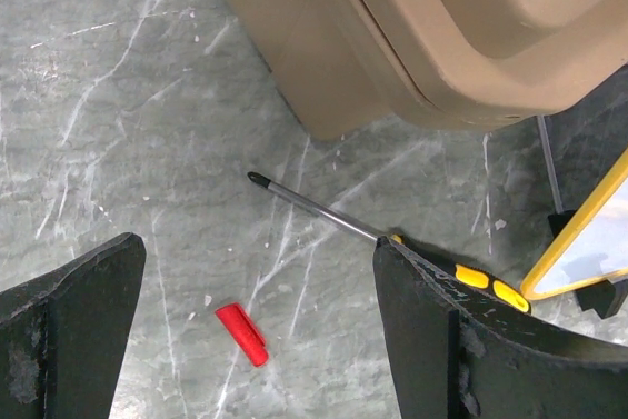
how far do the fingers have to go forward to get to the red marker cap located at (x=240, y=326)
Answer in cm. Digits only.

3.6

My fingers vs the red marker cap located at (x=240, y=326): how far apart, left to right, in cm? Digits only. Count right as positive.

-1.6

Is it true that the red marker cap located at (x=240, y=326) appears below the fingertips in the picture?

yes

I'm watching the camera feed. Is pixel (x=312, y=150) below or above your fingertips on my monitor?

above

